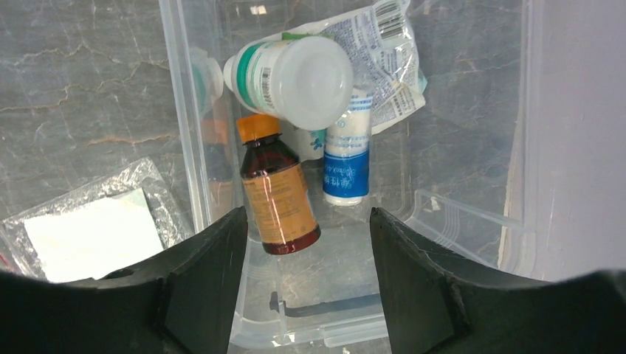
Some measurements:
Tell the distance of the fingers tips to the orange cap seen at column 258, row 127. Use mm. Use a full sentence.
The distance separating the orange cap seen at column 258, row 127 from the fingertips is 85 millimetres.

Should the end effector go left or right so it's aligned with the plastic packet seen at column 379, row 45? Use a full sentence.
With the gripper as reference, the plastic packet seen at column 379, row 45 sits to the right.

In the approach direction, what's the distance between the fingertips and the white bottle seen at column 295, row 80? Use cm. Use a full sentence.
Projected onto the approach axis, the distance from the fingertips to the white bottle seen at column 295, row 80 comes to 5.9 centimetres.

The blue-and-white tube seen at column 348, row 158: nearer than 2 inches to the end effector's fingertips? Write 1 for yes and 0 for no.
0

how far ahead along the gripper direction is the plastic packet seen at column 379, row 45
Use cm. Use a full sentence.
Looking down the gripper's axis, the fingertips are behind the plastic packet seen at column 379, row 45 by 14.1 centimetres.

